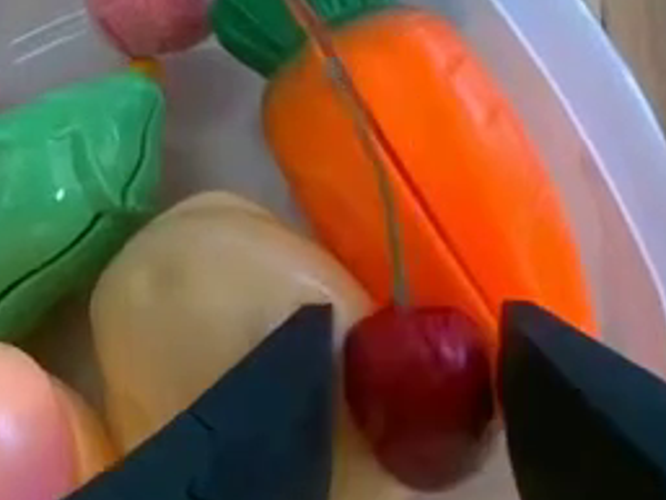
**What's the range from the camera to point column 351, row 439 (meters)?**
0.106 m

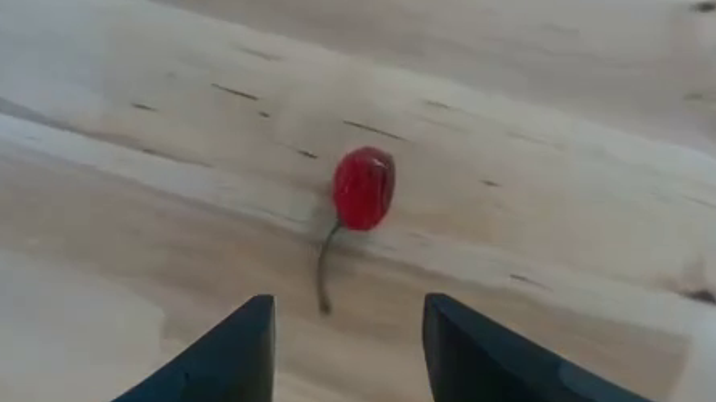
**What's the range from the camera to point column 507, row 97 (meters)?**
0.177 m

